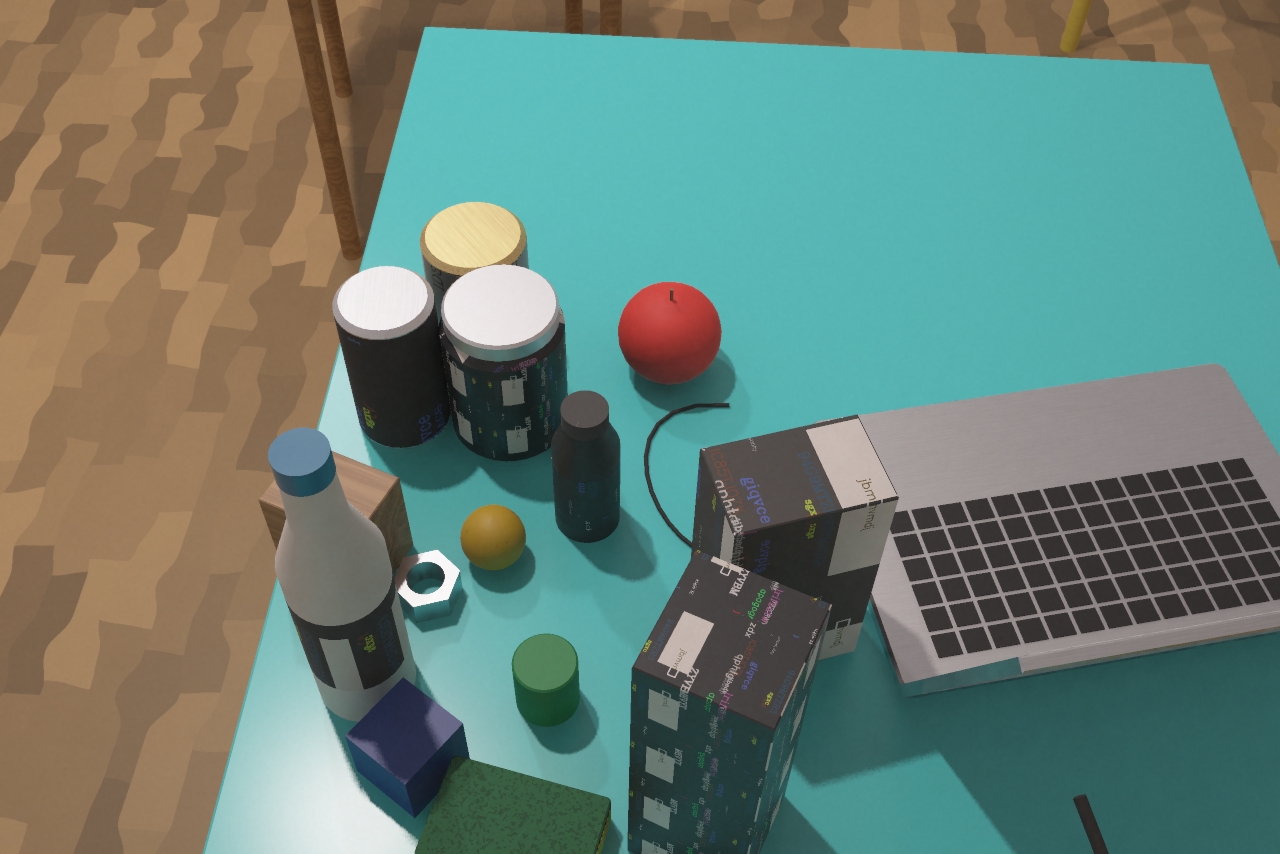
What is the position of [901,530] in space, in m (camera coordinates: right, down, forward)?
(0.175, 0.069, 0.886)

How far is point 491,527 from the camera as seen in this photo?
2.780 feet

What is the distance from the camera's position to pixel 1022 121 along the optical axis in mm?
1179

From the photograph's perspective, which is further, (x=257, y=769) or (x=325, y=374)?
(x=325, y=374)

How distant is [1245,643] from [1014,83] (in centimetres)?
58.3

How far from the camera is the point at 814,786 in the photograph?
0.786 meters

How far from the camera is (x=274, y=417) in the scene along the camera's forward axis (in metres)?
1.730

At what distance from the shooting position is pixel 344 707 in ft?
2.607

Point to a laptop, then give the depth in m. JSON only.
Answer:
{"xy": [1074, 528], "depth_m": 0.889}

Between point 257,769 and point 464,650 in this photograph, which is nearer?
point 257,769

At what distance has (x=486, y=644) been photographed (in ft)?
2.762

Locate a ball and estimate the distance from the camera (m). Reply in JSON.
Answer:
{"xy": [493, 537], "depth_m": 0.846}

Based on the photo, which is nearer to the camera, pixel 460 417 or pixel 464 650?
pixel 464 650

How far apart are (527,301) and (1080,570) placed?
15.88 inches

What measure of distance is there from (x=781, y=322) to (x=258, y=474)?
0.890 m

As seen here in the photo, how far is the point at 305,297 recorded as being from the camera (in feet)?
6.124

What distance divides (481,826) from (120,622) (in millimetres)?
948

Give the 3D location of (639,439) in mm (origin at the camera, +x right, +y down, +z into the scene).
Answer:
(0, 9, 947)

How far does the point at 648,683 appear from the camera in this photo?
59.4cm
